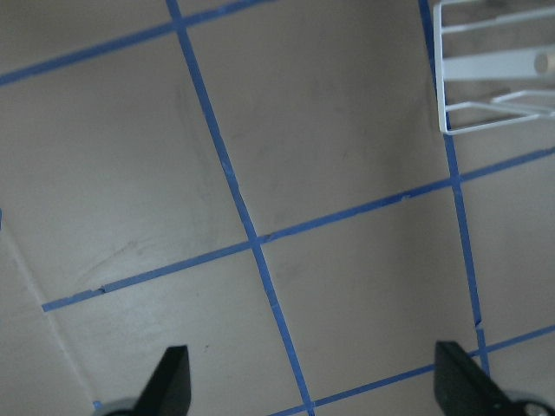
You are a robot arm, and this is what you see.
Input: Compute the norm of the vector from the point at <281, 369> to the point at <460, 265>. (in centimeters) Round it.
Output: approximately 25 centimetres
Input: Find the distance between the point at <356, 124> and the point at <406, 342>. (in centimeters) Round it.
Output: approximately 28 centimetres
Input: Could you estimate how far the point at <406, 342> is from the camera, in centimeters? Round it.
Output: approximately 51 centimetres
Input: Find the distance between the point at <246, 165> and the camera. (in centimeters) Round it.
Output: approximately 43 centimetres
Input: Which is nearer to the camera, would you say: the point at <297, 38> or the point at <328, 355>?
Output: the point at <297, 38>
